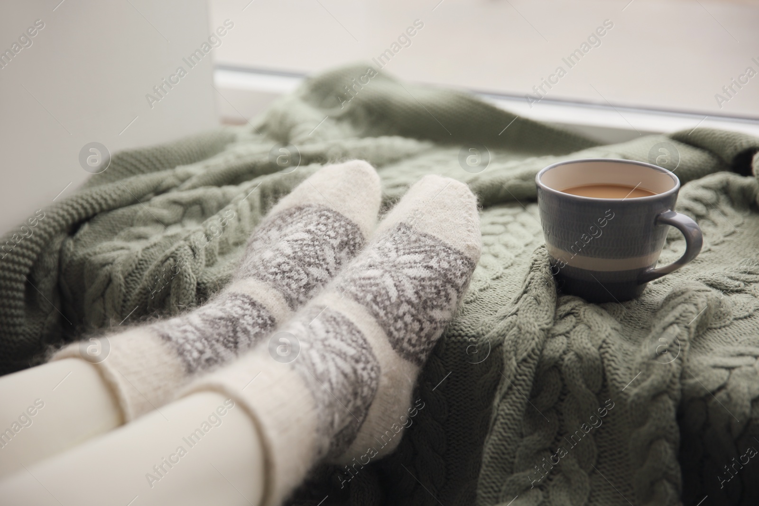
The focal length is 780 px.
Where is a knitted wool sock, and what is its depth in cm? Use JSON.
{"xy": [251, 289], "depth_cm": 56.7}
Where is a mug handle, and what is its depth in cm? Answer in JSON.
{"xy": [690, 244], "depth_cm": 51.0}
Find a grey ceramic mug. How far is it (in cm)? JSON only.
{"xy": [611, 227], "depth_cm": 50.5}
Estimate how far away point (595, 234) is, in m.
0.51
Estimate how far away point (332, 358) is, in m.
0.49
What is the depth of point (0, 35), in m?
0.62
